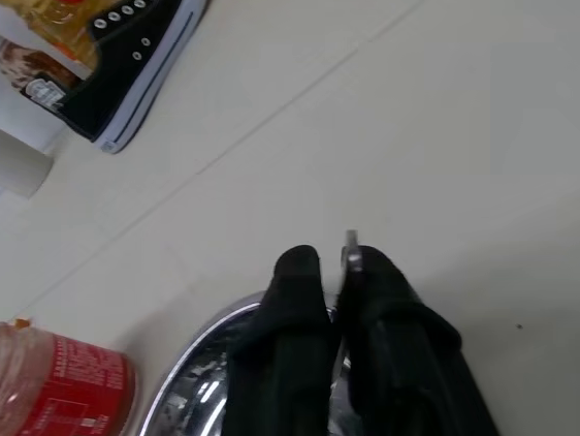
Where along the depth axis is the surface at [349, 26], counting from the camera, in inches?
11.7
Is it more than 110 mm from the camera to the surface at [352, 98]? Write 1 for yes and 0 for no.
1
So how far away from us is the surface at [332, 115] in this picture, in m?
0.254
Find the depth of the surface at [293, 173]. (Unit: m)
0.248
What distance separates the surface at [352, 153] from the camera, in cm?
22.4
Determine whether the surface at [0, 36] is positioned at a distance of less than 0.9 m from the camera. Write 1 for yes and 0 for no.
1
